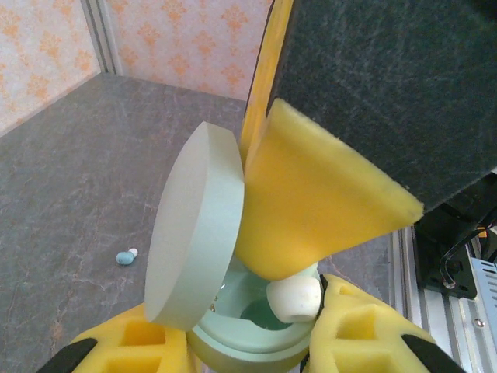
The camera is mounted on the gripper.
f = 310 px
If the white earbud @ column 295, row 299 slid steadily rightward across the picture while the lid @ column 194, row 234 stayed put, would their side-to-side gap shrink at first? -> no
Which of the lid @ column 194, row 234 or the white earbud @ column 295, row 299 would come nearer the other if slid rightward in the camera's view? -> the lid
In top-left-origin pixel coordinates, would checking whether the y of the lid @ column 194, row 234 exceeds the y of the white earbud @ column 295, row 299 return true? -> no
